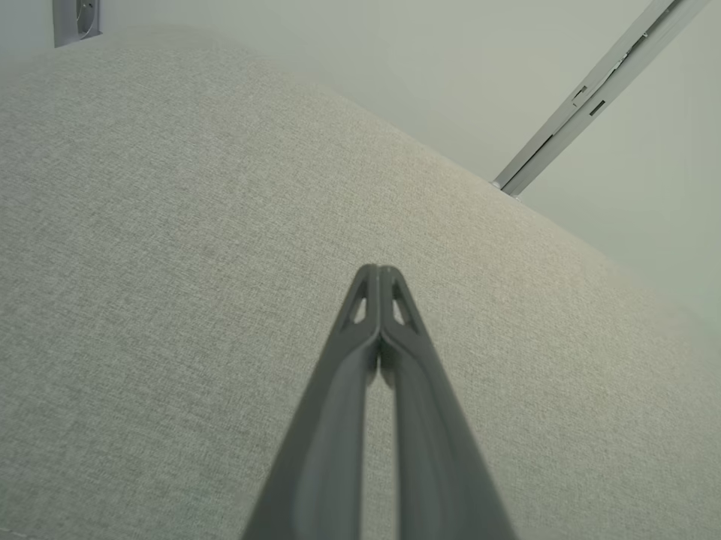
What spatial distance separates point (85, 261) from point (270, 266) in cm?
10.0

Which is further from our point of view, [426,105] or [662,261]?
[662,261]

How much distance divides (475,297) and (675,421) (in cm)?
24.1

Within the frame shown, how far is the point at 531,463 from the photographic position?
0.799 ft

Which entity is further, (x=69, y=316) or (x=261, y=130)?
(x=261, y=130)

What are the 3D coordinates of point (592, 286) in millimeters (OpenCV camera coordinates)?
(275, 20, 425)

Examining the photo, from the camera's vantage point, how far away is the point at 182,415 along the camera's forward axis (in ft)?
0.583

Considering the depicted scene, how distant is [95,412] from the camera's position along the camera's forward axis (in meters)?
0.164

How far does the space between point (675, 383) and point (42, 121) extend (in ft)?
2.012

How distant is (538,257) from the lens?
0.405 m

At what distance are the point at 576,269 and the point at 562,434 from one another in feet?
0.785

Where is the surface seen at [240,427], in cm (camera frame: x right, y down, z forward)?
(-6.0, 7.9, 18.5)

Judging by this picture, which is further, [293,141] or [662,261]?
[662,261]

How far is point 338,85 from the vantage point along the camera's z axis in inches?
30.64

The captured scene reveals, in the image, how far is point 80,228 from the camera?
204 millimetres

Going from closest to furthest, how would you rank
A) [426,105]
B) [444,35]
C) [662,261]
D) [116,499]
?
[116,499] → [444,35] → [426,105] → [662,261]

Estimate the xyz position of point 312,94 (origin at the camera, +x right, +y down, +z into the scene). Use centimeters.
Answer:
(-5.5, -20.6, 42.0)

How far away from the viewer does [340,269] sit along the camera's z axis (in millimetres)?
263

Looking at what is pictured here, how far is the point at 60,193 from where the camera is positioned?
210 mm

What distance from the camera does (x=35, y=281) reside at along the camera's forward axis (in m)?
0.180

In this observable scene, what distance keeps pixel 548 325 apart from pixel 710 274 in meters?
0.914

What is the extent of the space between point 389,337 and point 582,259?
0.485 m

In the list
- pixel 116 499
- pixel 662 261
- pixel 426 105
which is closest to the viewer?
pixel 116 499
